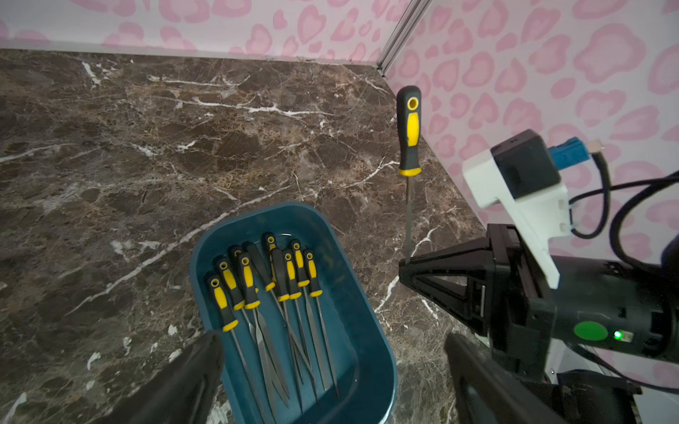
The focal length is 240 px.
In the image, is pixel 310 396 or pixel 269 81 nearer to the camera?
pixel 310 396

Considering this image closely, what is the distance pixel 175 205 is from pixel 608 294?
1.343ft

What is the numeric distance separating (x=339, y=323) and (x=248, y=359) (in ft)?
0.39

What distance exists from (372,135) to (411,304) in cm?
34.4

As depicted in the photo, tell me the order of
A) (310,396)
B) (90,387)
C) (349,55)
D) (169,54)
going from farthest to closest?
(349,55) → (169,54) → (310,396) → (90,387)

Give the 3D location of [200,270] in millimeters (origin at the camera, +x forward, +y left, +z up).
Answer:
(260, 143, -60)

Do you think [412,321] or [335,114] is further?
[335,114]

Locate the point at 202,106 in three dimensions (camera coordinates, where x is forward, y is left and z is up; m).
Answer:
(0.384, 0.209, 0.159)

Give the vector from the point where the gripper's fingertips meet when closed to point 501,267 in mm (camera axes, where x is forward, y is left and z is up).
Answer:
(74, -121, 13)

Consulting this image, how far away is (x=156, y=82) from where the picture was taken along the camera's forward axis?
368 mm

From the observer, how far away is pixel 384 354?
273mm

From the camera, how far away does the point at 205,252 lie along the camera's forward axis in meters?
0.26

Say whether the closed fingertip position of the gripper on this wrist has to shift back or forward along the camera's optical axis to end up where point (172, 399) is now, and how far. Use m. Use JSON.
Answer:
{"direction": "back", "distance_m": 0.026}

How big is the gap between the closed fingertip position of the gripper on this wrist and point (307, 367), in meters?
0.23

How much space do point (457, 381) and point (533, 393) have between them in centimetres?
15.1

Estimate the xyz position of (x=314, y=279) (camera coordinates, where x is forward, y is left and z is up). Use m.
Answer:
(0.324, 0.024, -0.087)

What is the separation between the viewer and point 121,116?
32.3cm

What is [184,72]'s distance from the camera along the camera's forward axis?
398 millimetres

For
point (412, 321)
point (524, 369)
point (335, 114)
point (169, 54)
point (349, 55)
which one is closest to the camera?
point (524, 369)

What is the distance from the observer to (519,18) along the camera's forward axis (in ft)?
1.64

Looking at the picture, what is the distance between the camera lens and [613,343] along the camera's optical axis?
150 mm

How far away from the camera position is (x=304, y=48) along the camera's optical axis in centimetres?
56.1

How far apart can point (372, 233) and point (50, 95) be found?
47.4cm

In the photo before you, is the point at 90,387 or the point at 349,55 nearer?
the point at 90,387

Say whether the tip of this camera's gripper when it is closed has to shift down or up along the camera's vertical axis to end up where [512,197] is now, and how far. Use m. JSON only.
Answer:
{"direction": "up", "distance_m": 0.059}

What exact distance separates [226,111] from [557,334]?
18.54 inches

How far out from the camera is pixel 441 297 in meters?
0.21
